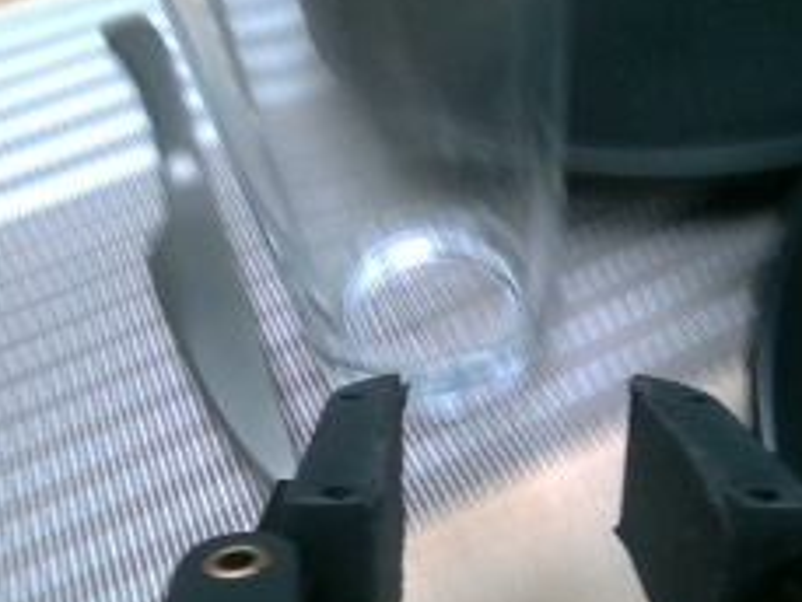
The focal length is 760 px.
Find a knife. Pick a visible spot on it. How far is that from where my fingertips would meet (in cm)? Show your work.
Where the fingertips would meet: at (514, 442), depth ≈ 11.2 cm
Knife: at (208, 292), depth ≈ 19.2 cm
Forward = object depth - fingertip depth = 19.2 - 11.2 = 8.0 cm
Right of the fingertips ≈ -7.0 cm
Down from the fingertips ≈ -3.3 cm
Distance = √(forward² + right² + down²) = √(8.0² + (-7.0)² + (-3.3)²) = 11.1 cm
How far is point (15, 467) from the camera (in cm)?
16.9
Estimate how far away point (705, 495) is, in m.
0.077
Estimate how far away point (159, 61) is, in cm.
27.0
